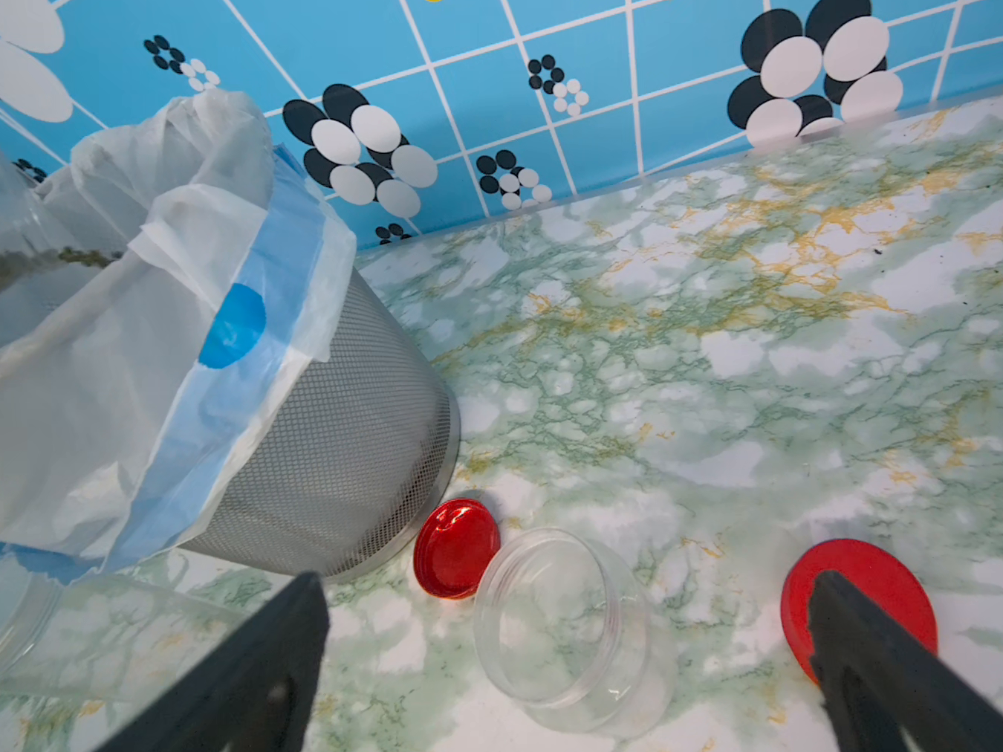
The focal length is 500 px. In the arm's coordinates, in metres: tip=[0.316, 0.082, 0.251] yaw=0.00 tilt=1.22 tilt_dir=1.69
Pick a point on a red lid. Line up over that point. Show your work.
Red lid: pixel (460, 541)
Where the gripper would land: (703, 730)
Offset right in the image ≈ -0.156 m
Offset up in the image ≈ 0.107 m
Image right, in the arm's axes = (cos(yaw), sin(yaw)) = (cos(0.00), sin(0.00)) = (1.000, 0.000)
Image up, in the arm's axes = (-sin(yaw), cos(yaw)) = (0.000, 1.000)
Move = offset right × image right + offset up × image up = -0.156 × (1.000, 0.000) + 0.107 × (0.000, 1.000) = (-0.156, 0.107) m
Goal = tip + move = (0.316, 0.082) + (-0.156, 0.107) = (0.160, 0.189) m
Distance to move = √((-0.156)² + 0.107²) = 0.189 m
Lined up before moving (within 0.02 m)? 0.189 ≥ 0.02, so no
